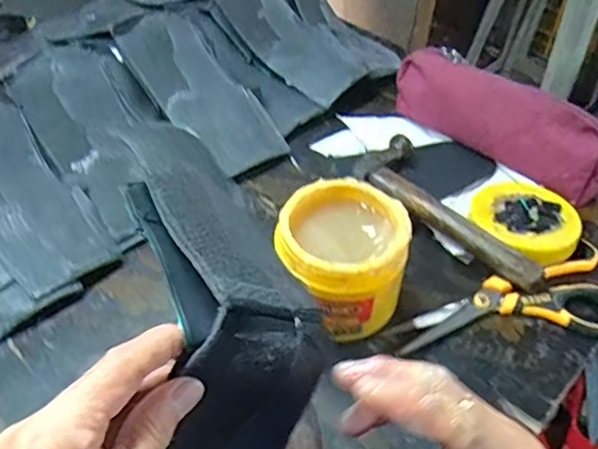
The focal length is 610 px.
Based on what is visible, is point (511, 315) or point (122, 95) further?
point (122, 95)

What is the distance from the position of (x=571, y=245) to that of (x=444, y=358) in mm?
155

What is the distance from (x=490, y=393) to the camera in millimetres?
433

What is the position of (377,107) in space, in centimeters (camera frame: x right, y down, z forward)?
(8.6, -12.9, 66.6)

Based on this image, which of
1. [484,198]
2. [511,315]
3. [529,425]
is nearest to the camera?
[529,425]

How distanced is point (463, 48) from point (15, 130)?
193.8 centimetres

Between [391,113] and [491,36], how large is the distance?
1584 millimetres

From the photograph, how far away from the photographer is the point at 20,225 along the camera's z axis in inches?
19.17

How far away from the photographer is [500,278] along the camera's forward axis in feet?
1.60

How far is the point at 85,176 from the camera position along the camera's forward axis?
21.13 inches

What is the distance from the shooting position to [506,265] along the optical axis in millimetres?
480

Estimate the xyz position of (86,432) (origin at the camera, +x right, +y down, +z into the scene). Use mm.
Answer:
(-80, 78, 228)

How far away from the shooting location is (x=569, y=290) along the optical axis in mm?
484

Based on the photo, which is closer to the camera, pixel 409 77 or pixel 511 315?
pixel 511 315

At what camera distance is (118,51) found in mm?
592

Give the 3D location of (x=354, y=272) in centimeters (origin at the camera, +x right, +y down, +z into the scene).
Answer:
(3.6, 3.2, 39.6)

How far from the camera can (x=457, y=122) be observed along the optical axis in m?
0.59

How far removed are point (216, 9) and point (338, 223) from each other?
1.100 ft

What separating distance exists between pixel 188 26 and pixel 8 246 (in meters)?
0.29

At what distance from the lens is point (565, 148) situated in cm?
54.9

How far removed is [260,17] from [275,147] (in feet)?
0.56

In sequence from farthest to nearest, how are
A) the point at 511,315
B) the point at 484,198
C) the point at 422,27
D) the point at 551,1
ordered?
the point at 551,1 > the point at 422,27 > the point at 484,198 > the point at 511,315

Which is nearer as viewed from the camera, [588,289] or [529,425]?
[529,425]
